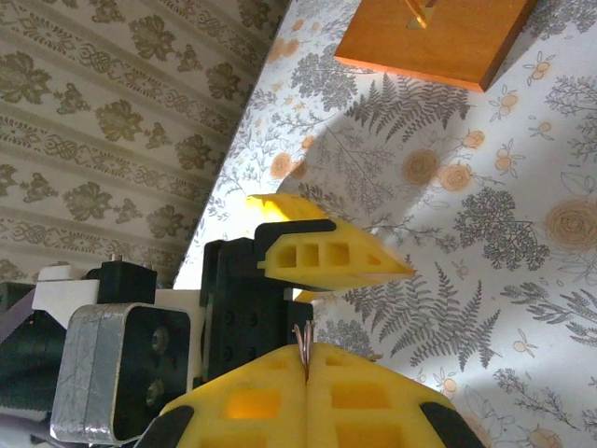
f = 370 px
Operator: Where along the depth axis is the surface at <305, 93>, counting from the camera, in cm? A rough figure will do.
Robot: Somewhere near 53 cm.
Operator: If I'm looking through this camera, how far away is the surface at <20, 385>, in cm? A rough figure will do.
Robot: Roughly 17 cm from the viewpoint.
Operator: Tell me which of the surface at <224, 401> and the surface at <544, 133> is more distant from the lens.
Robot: That would be the surface at <544, 133>.
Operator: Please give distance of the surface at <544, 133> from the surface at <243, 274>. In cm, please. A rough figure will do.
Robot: Roughly 29 cm.
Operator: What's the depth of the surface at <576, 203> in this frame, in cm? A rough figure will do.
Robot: 28 cm or so.
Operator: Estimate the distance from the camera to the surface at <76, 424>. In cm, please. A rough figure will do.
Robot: Roughly 11 cm.
